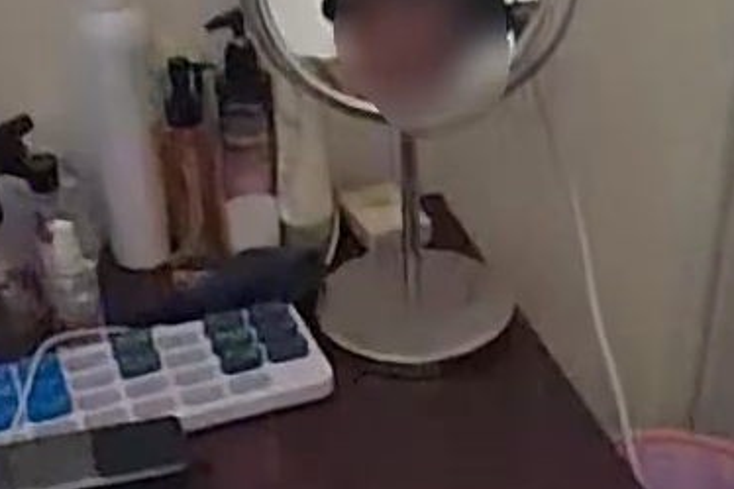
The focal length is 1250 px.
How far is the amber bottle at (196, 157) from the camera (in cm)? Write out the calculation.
Endpoints: (177, 56), (199, 257)
True size ≈ 15.2 cm
Size in pixels = sqrt((199 - 177)^2 + (257 - 56)^2) = 202 px
Depth = focal length * true size / size in pixels = 1250 * 15.2 / 202 = 94.1 cm
